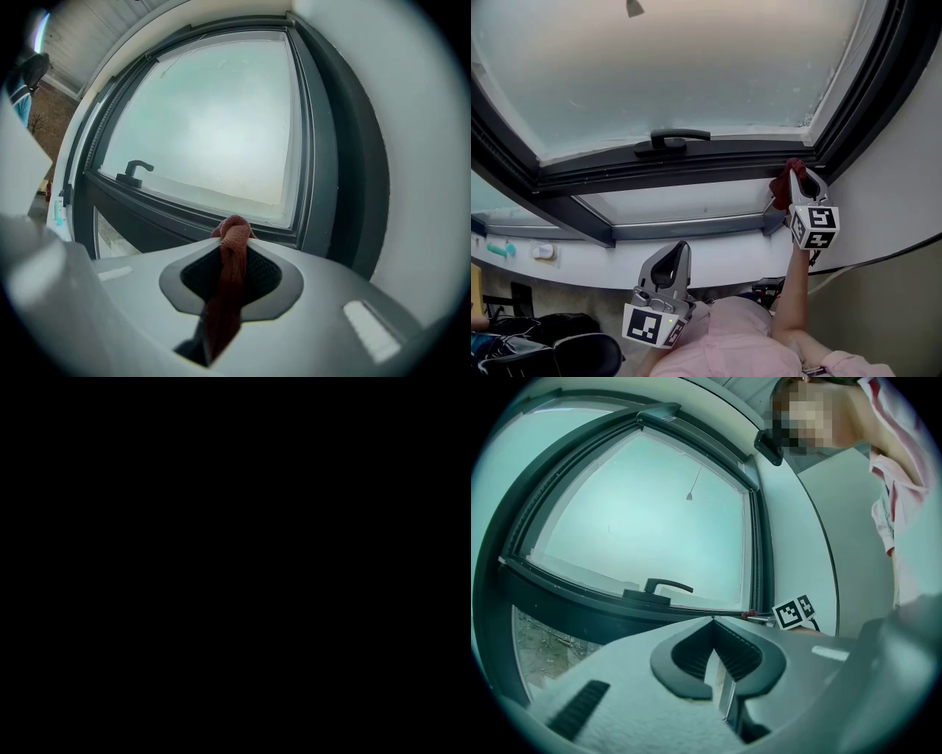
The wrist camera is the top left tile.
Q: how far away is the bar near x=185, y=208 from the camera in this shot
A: 160 millimetres
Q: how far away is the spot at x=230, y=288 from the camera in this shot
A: 77 millimetres
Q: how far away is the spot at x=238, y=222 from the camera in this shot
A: 103 millimetres
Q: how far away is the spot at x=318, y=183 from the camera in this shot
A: 102 millimetres
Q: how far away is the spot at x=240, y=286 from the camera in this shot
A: 77 millimetres
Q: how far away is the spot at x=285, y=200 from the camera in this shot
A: 182 millimetres
